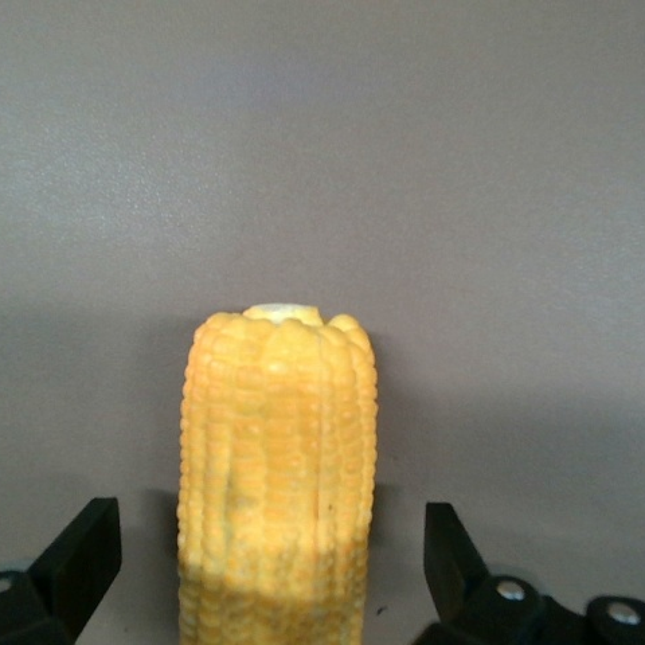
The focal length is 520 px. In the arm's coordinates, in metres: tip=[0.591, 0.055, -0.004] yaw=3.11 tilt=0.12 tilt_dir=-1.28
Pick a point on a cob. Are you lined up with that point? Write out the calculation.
Cob: pixel (278, 458)
Where the gripper would land: (276, 513)
Gap right in the image ~ 0.006 m
Gap up in the image ~ 0.028 m
Image right, in the arm's axes = (cos(yaw), sin(yaw)) = (cos(3.11), sin(3.11)) = (-1.000, 0.032)
Image up, in the arm's axes = (-sin(yaw), cos(yaw)) = (-0.032, -1.000)
Move = gap right * image right + gap up * image up = 0.006 * (-1.000, 0.032) + 0.028 * (-0.032, -1.000) = (-0.007, -0.028) m
New position = tip + move = (0.591, 0.055) + (-0.007, -0.028) = (0.584, 0.027) m
Length of the move = sqrt((-0.007)**2 + (-0.028)**2) = 0.029 m
Lined up (within 0.02 m)? 0.029 >= 0.02, so no
